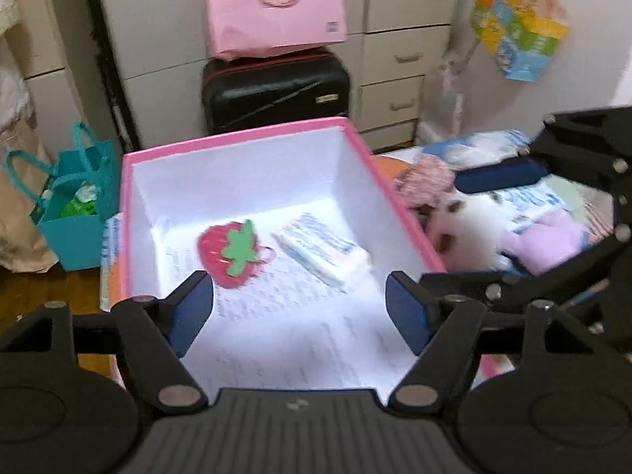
Seen from the camera, does reaching the red strawberry plush at column 228, row 247 from its right put the hand between the purple plush at column 556, row 237 and the red strawberry plush at column 228, row 247?
yes
Suppose wrapping paper unrolled sideways across the frame reached the red strawberry plush at column 228, row 247 first and the purple plush at column 556, row 237 second. Which edge, left or right, did it start at?
left
